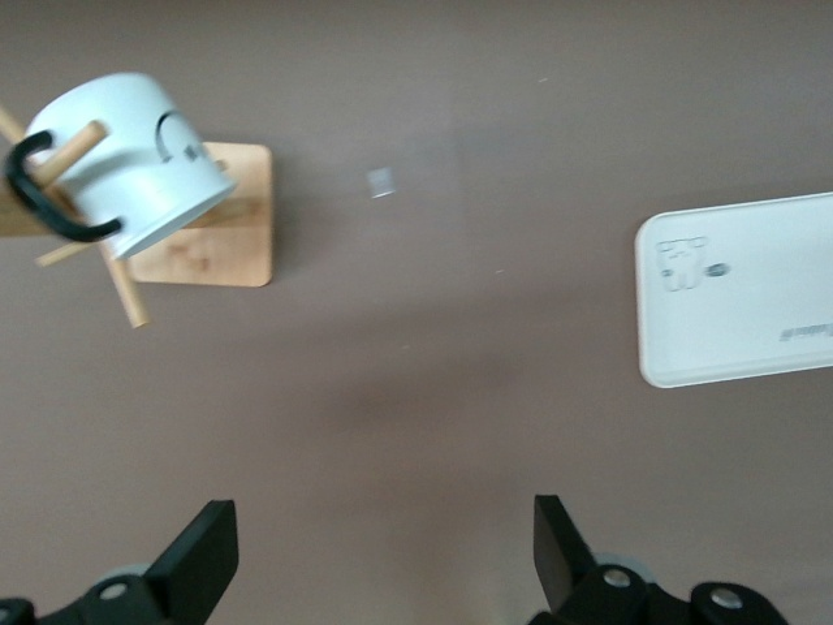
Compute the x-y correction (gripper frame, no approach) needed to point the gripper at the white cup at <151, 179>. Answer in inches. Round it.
Left 6 inches, up 5 inches.
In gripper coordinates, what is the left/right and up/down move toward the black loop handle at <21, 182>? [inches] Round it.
Left 8 inches, up 5 inches.
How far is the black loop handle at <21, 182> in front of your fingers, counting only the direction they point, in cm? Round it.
11 centimetres.
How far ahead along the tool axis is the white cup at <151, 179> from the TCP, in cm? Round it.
15 centimetres.
